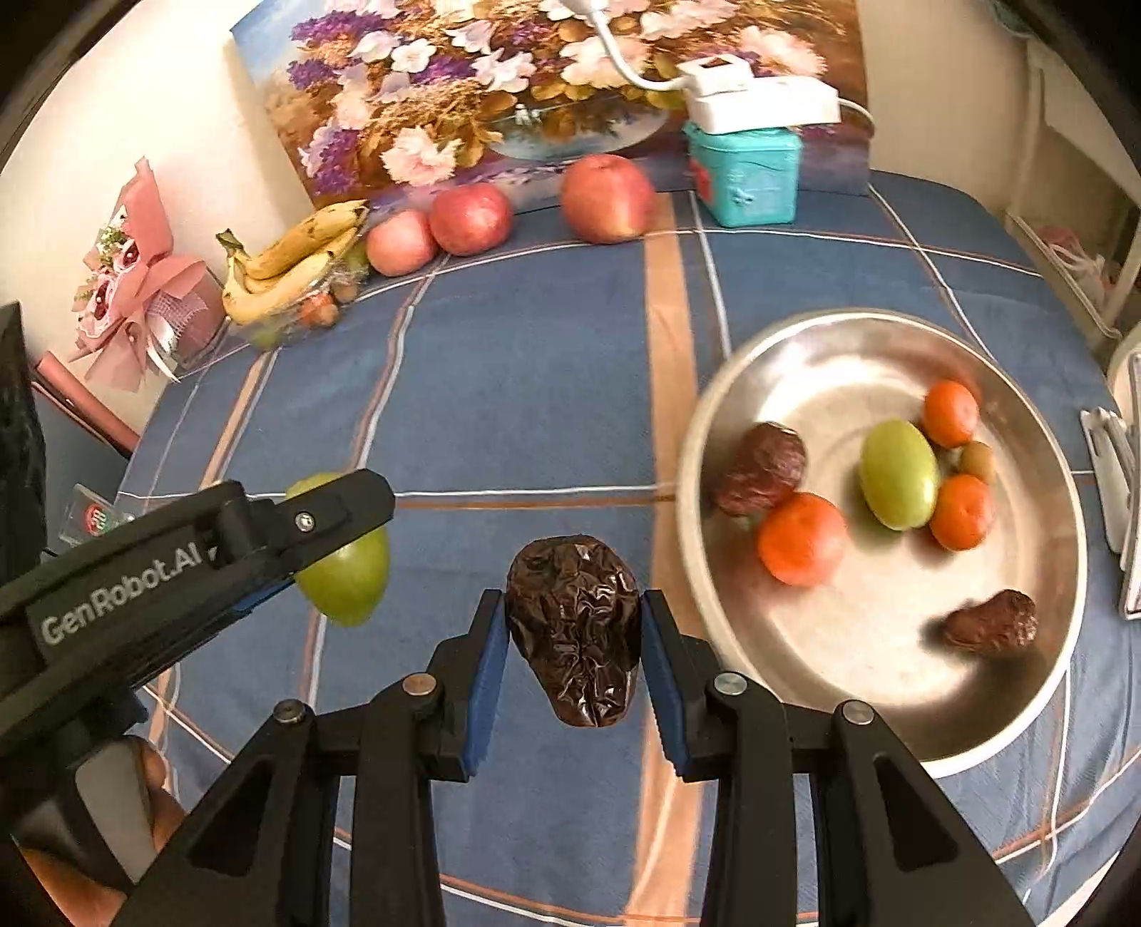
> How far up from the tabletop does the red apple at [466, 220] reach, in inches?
2.2 in
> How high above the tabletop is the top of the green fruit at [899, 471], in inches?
1.4 in
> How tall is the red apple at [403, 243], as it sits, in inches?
2.0 in
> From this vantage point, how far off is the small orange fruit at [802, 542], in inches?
6.1 in
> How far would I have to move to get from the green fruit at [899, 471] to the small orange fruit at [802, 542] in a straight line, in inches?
2.3 in
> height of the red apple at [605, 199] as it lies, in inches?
2.4 in
